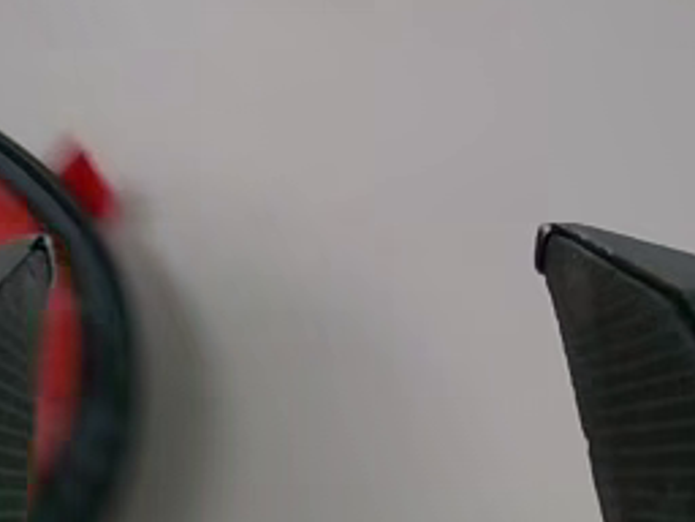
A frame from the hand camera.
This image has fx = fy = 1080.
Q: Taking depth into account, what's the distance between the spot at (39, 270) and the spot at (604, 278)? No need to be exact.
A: About 2 inches.
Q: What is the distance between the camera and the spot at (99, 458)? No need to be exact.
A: About 8 inches.
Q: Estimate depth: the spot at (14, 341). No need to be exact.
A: About 3 inches.
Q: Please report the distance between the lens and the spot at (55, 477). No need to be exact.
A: About 8 inches.
